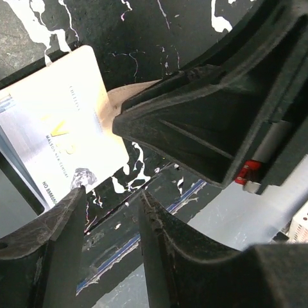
In terms of distance from the camera, does point [50, 183] exceed point [16, 94]?
Yes.
quick q: point [220, 45] farther from cam than point [117, 77]?
No.
need distance point [220, 45] to point [30, 29]
A rough figure will do. Use a full sentence.
The distance of point [220, 45] from point [30, 29] is about 108 mm.
Identify the one closer to the camera: point [30, 29] or point [171, 275]. Use a full sentence.
Measured from the camera, the closer of point [30, 29] and point [171, 275] is point [171, 275].
